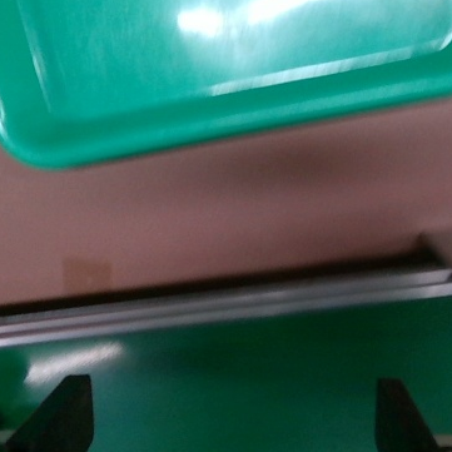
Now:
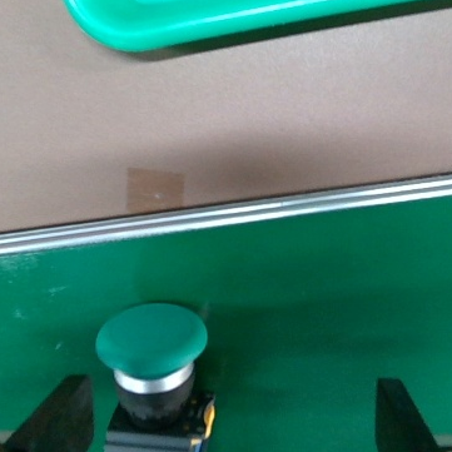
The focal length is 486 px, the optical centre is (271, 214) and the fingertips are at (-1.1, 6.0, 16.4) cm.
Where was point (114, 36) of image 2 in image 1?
[34, 160]
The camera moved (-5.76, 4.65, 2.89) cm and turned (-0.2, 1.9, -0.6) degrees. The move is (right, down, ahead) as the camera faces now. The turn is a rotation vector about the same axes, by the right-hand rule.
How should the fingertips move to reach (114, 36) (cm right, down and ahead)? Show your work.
Same point in image 1: (34, 160)
Lens distortion: small
Without the rotation = (34, 160) rotated by (0.2, -1.9, 0.6) degrees = (14, 155)
Disparity in y = 155 - 36 = 119 px
Pixels from centre = 155 - 214 = -59 px
Depth = (focal length * move down - pixels from centre * move ahead) / disparity = (486 * 4.65 - (-59) * 2.89) / 119 = (2259.9 - (-170.51)) / 119 = 2430.41 / 119 = 20.4 cm
Right of the camera = (x - centre x) * depth / focal length = (114 - 271) * 20.4 / 486 = -6.6 cm
Down from the camera = (y - centre y) * depth / focal length = (36 - 214) * 20.4 / 486 = -7.5 cm
Offset = (right, down, depth) - fingertips = (-6.6, -7.5, 20.4) - (-1.1, 6.0, 16.4) = (-5.5, -13.5, 4.0) cm
Would the fingertips close on that exact spot? no
